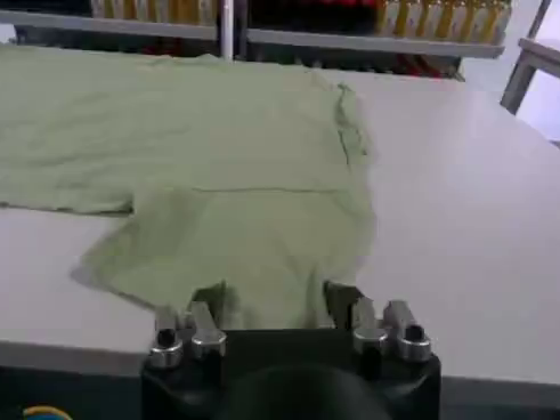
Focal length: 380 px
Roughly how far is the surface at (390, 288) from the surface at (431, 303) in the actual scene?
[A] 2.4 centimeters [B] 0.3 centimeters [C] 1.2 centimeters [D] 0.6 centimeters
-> [A]
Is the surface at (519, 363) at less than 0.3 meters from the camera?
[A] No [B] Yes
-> [B]
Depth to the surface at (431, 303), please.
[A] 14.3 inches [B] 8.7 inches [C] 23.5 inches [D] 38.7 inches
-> [B]
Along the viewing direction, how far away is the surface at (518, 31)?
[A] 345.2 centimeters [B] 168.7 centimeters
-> [B]
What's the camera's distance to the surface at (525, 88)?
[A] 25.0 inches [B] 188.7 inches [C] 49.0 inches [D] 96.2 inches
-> [C]
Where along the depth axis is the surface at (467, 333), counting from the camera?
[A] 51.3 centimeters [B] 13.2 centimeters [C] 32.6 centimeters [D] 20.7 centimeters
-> [D]
